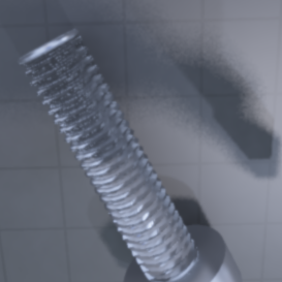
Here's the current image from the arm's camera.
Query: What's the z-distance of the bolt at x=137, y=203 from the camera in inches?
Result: Somewhere near 5.0 inches.
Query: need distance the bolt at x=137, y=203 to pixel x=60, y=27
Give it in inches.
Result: Close to 2.4 inches.
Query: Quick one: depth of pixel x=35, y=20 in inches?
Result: I'd estimate 5.2 inches.
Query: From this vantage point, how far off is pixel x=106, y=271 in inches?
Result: Somewhere near 6.6 inches.
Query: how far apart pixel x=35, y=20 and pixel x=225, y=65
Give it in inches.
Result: Looks like 2.5 inches.
